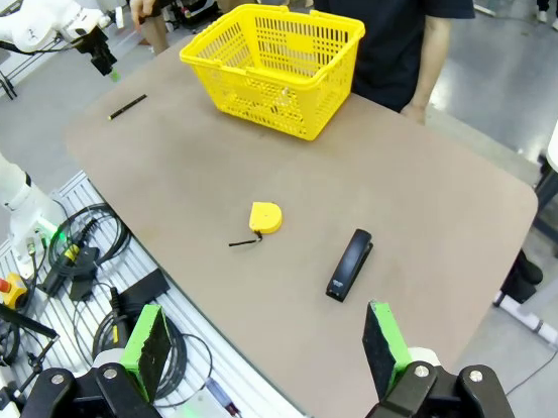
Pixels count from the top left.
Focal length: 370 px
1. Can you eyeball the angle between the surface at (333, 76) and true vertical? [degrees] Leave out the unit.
11
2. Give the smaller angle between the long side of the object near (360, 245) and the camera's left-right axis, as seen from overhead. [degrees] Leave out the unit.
57
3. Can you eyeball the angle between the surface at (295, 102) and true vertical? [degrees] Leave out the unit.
7
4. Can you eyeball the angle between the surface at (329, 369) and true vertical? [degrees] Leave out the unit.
90
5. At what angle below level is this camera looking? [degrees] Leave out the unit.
56
